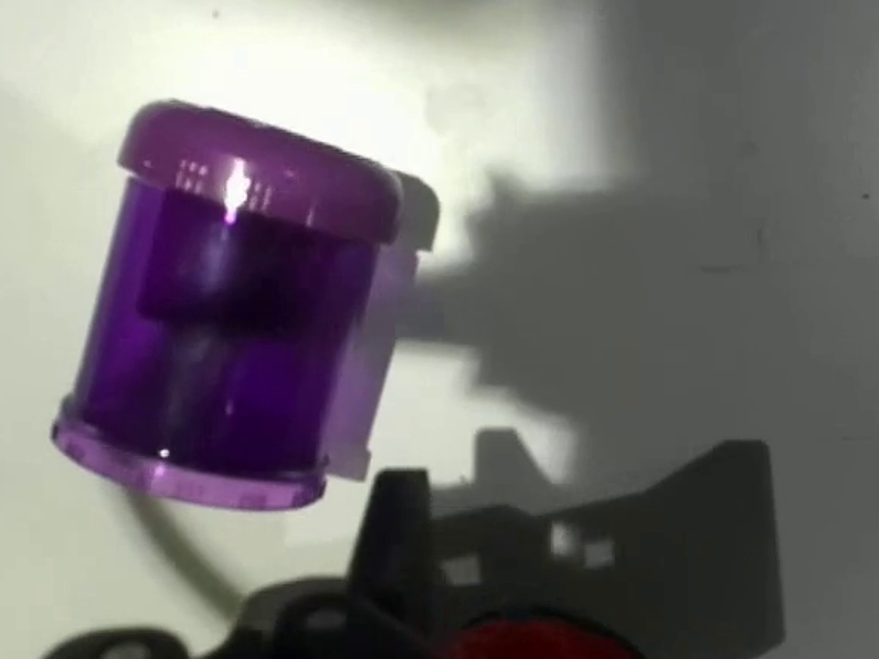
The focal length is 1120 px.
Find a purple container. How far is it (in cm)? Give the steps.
Position in the image: (215, 415)
Opposite edges: (195, 503), (286, 131)
Size in pixels = √((286 − 195)² + (503 − 131)²) = 383 px
True size ≈ 6.0 cm
Distance from the camera = focal length × true size ÷ size in pixels = 1120 × 6.0 ÷ 383 = 17.5 cm
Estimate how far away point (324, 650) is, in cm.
11.0
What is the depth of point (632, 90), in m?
0.210
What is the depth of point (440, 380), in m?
0.218
